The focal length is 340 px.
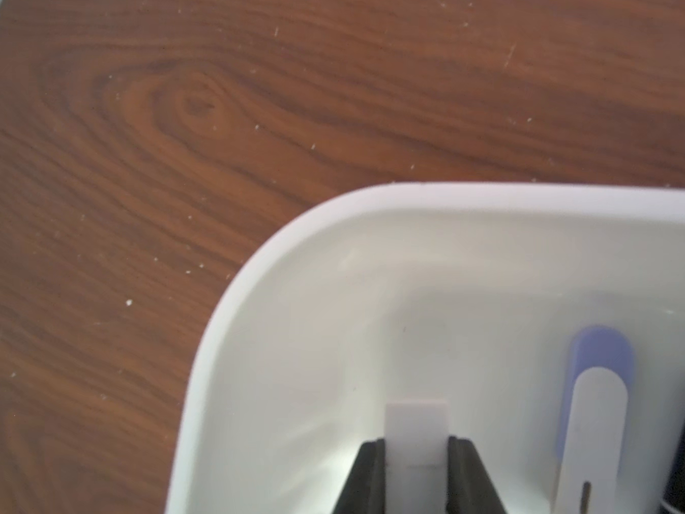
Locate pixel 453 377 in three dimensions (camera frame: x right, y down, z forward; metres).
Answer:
(0.043, 0.043, 0.124)

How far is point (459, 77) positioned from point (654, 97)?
74 millimetres

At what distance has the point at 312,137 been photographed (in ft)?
0.544

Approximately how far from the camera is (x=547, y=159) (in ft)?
0.406

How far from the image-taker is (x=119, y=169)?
0.209 metres

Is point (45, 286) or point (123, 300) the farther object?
point (45, 286)

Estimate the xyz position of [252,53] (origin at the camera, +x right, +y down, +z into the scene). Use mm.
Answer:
(-43, -97, 188)

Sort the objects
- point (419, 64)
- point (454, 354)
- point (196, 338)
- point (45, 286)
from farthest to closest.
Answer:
point (45, 286) → point (196, 338) → point (419, 64) → point (454, 354)

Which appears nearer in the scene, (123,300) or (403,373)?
(403,373)

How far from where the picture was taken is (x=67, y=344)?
0.202m

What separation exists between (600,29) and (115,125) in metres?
0.245

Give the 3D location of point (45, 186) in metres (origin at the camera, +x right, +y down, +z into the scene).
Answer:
(-0.166, -0.037, 0.229)

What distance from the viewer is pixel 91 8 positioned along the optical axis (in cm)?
24.2

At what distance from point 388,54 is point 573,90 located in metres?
0.081

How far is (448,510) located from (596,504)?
62 mm

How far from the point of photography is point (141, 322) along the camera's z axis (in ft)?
0.611

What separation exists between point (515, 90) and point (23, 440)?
286 mm

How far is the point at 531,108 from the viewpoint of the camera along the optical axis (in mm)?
129

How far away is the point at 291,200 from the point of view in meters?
0.164

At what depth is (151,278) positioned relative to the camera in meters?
0.188

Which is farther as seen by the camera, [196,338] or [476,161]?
[196,338]

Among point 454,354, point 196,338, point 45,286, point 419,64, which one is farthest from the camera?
point 45,286

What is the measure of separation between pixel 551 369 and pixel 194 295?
0.521 ft
